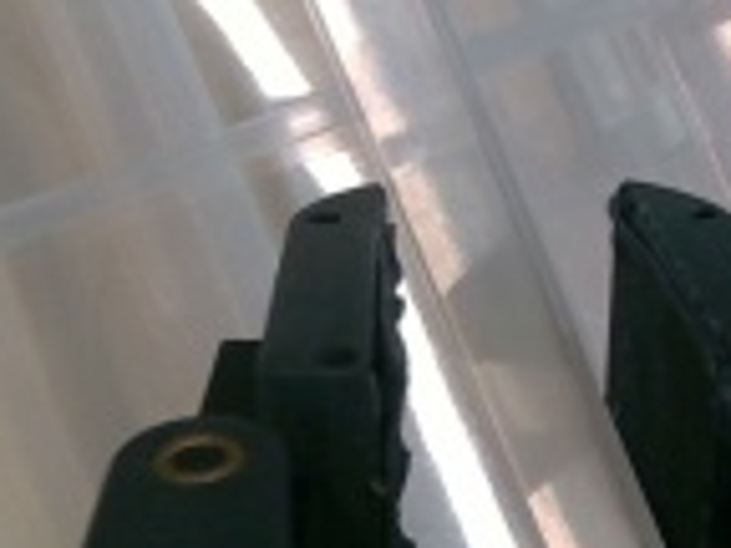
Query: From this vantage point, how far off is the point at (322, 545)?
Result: 0.080 meters
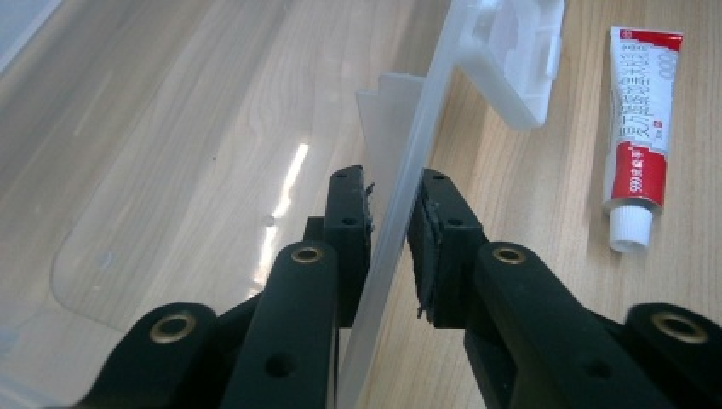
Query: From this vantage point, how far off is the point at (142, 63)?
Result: 0.240 meters
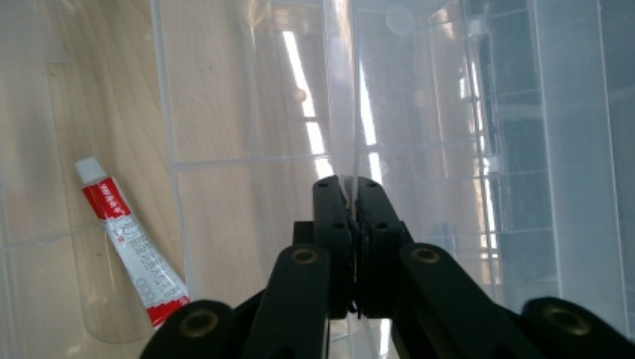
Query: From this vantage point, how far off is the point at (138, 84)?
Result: 0.253 meters
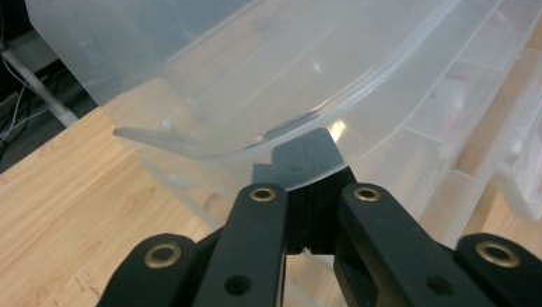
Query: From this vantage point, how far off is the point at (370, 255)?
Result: 0.062 meters
